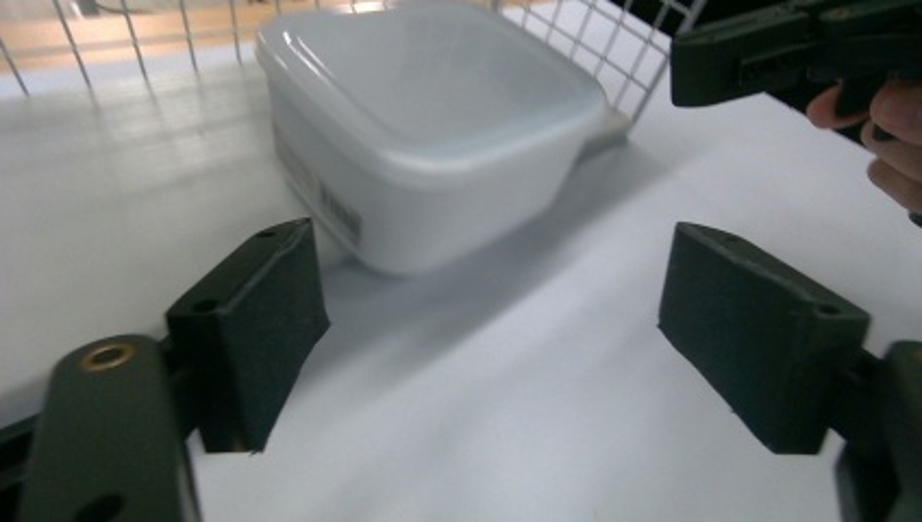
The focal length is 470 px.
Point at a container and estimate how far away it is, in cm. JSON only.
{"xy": [435, 131], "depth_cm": 16.3}
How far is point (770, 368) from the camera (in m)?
0.077
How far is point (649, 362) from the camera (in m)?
0.217
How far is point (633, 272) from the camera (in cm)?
25.4
